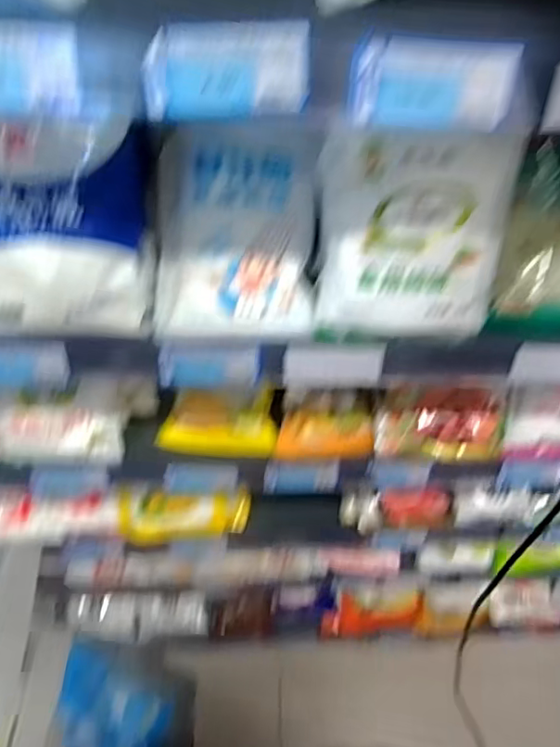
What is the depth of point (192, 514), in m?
0.805
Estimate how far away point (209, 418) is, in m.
0.673
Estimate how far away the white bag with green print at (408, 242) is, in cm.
46.9
